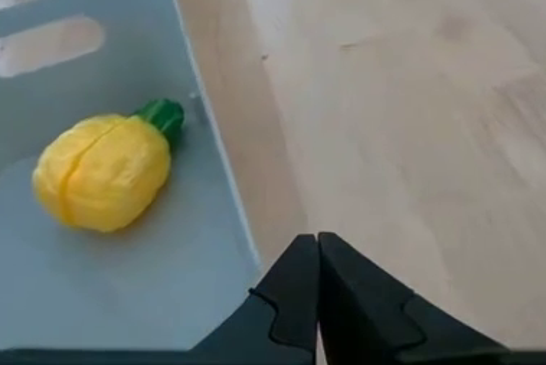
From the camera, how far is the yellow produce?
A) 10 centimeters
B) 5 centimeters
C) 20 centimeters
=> C) 20 centimeters
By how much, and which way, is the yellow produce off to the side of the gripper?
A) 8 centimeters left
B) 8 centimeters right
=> A) 8 centimeters left
